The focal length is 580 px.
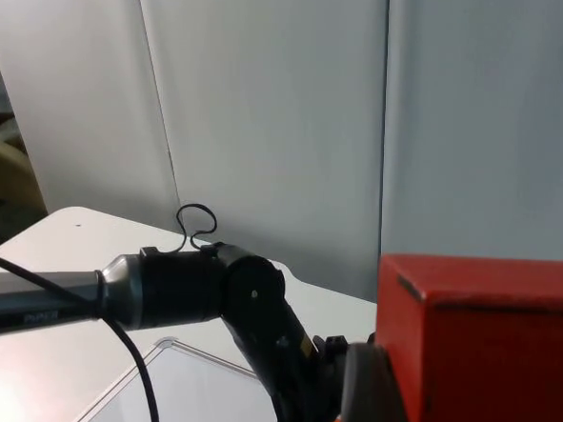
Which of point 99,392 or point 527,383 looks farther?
point 99,392

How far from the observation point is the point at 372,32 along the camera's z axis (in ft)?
2.338

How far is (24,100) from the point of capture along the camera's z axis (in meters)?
1.144

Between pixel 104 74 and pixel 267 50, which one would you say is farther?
pixel 104 74

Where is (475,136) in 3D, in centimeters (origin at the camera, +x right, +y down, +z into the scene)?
(23.4, -9.0, 70.7)

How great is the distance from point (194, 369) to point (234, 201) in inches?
13.20

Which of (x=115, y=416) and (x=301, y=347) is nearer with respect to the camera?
(x=301, y=347)

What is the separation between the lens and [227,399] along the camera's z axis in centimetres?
68.7

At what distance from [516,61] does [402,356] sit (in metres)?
0.616

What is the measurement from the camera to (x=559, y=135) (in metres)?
0.655

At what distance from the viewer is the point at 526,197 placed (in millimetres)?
713

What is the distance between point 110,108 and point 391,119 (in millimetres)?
525

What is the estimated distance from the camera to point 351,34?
0.729 m

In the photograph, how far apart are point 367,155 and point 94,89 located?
20.29 inches

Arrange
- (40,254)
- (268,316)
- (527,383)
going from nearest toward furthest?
1. (527,383)
2. (268,316)
3. (40,254)

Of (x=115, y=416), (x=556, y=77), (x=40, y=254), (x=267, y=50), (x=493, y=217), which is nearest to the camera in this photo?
(x=556, y=77)

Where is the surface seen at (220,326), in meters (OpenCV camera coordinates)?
(-0.085, 0.161, 0.804)

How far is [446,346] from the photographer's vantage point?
91 mm

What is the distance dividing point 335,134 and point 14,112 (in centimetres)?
72.4

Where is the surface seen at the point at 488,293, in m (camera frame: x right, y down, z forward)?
(0.033, 0.013, 0.091)

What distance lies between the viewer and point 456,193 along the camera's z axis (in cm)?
75.8

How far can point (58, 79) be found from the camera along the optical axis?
1062 mm

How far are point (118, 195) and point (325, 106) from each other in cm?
52.9
